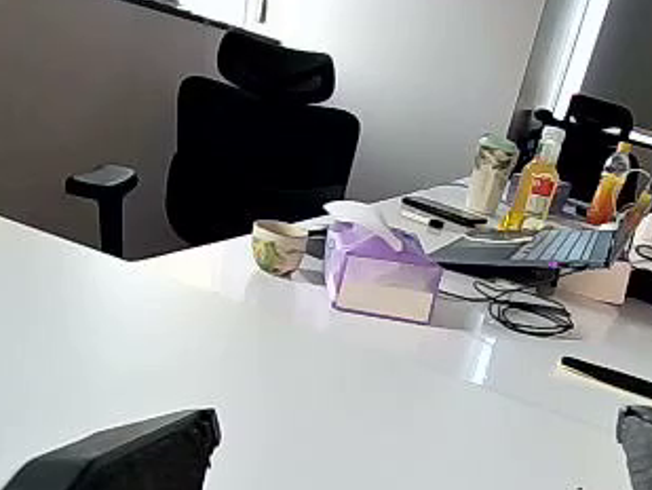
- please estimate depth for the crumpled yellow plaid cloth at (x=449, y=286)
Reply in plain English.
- No crumpled yellow plaid cloth in view, so I can't say.
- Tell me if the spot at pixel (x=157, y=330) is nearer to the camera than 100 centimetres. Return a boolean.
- true
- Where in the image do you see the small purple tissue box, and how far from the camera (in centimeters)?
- (x=385, y=267), 59 centimetres
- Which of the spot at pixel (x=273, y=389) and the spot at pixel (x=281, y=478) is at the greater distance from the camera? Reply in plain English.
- The spot at pixel (x=273, y=389) is further away.
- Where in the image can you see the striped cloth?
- There isn't a striped cloth in this view.
